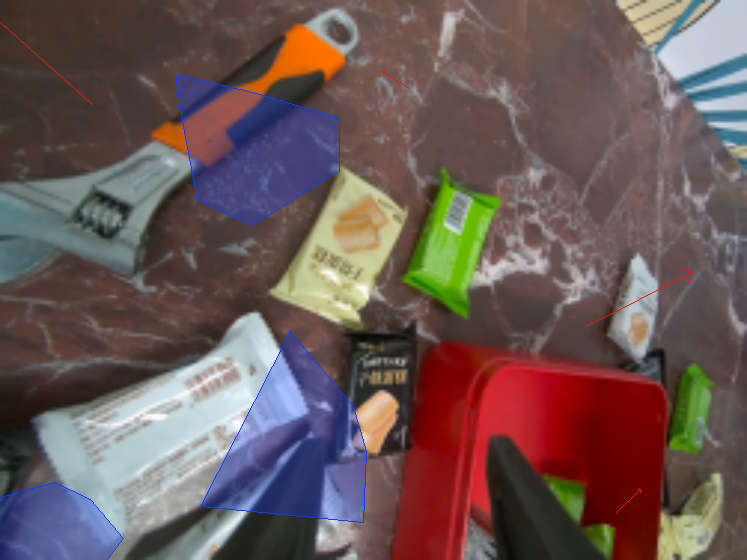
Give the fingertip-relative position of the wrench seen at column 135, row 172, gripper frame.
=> Left by 12 cm; up by 6 cm; forward by 8 cm
